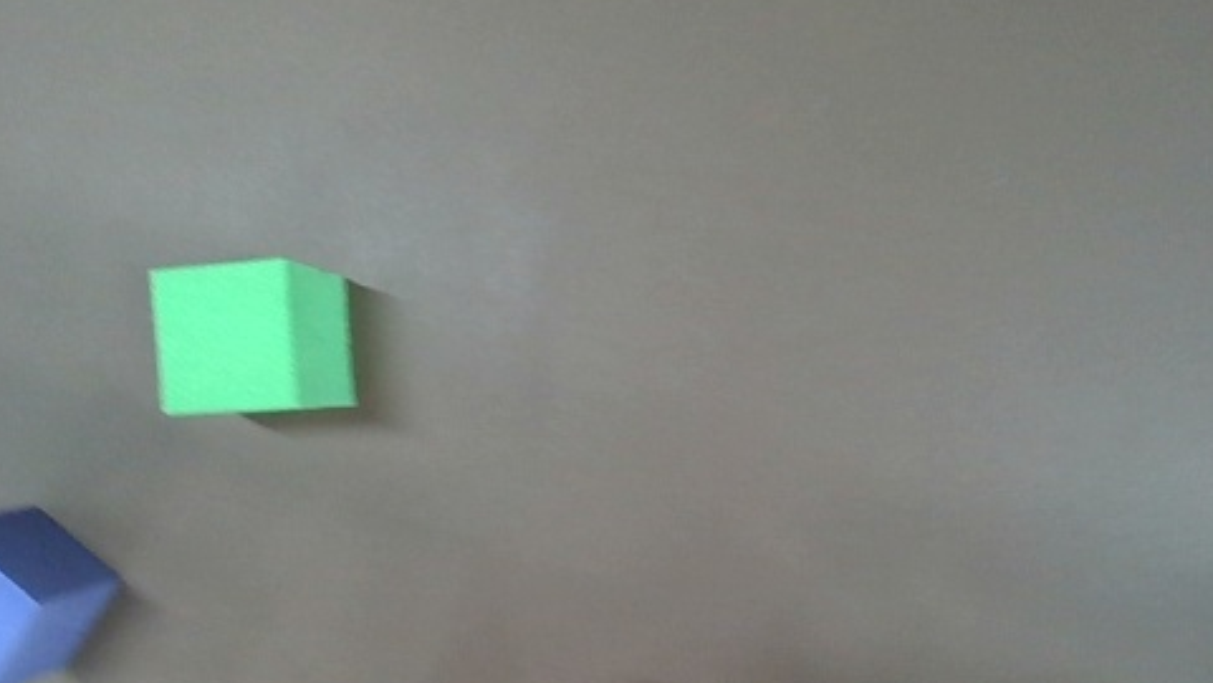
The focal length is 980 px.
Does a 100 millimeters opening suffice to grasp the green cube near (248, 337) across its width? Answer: Yes
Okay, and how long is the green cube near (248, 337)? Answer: ~8.6 centimeters
